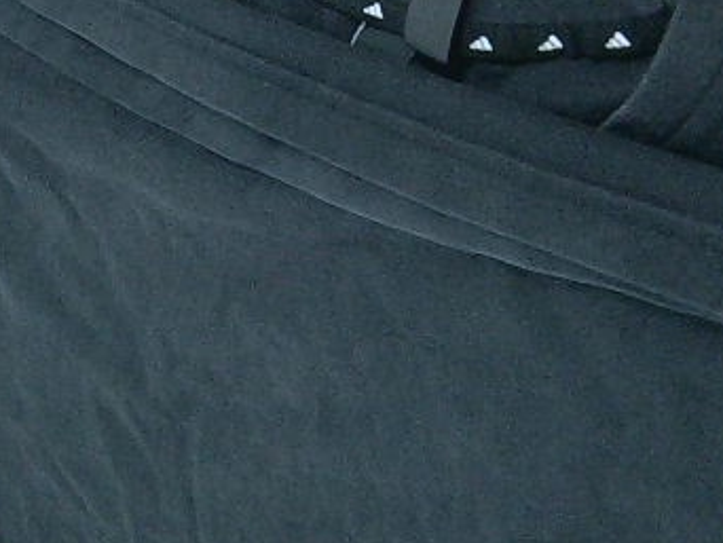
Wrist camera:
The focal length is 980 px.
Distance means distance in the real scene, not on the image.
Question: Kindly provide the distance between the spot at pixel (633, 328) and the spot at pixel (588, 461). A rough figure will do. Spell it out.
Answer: four centimetres

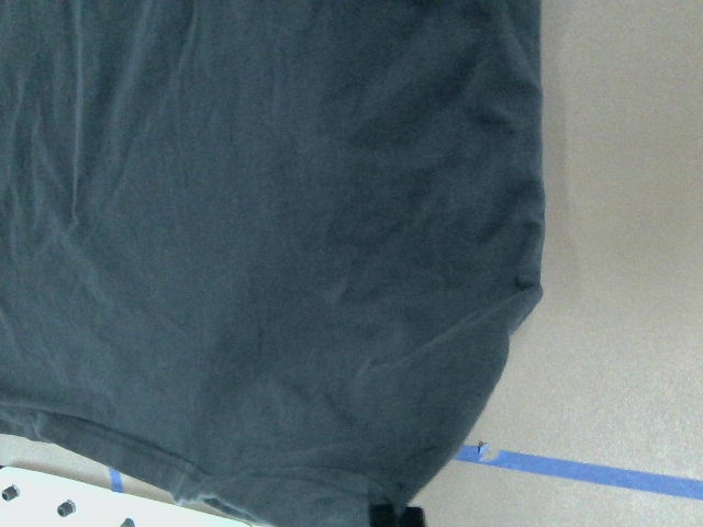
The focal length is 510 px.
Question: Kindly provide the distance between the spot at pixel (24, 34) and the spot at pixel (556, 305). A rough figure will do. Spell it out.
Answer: thirty-four centimetres

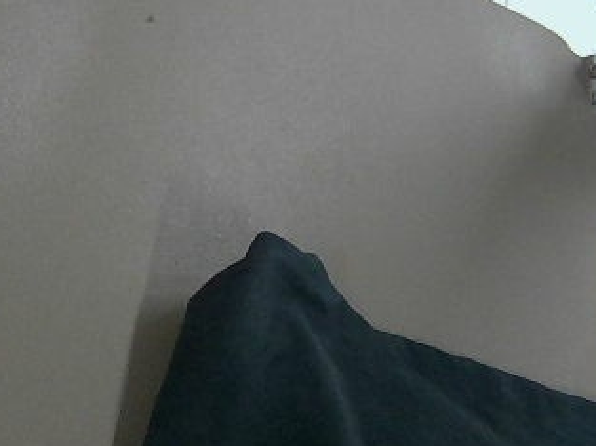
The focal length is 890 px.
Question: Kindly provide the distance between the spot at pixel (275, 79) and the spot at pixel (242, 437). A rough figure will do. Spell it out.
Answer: fifteen centimetres

